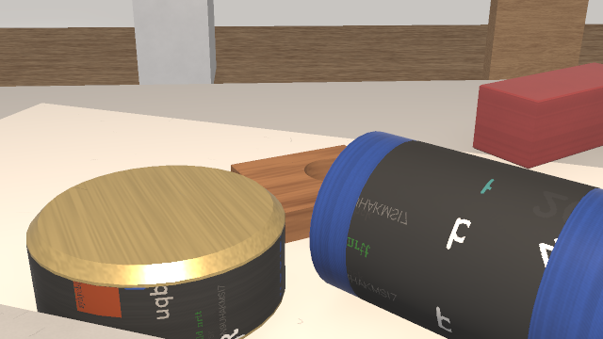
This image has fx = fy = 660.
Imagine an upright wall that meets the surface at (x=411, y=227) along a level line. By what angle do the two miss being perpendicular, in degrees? 62°.
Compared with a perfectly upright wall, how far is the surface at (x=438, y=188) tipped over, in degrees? 57°.
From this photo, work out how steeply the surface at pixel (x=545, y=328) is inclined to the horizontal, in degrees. 84°.
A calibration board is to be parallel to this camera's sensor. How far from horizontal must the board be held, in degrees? 68°.
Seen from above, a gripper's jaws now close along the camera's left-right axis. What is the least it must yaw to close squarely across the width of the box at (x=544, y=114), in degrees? 56°.
